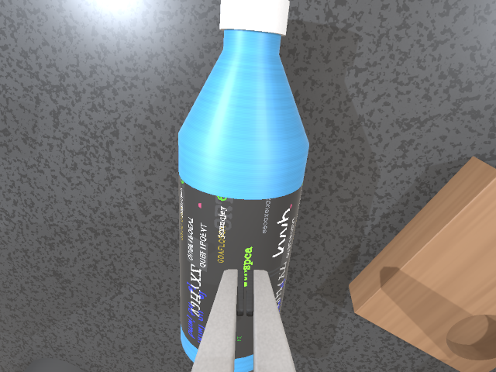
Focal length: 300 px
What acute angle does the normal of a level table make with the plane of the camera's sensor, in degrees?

65

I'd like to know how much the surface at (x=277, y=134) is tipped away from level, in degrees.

45

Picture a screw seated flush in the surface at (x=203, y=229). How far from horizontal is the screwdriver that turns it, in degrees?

71

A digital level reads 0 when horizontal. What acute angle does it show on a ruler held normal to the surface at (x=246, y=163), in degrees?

78

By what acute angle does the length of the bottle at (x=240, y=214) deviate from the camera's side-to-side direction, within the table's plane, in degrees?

85

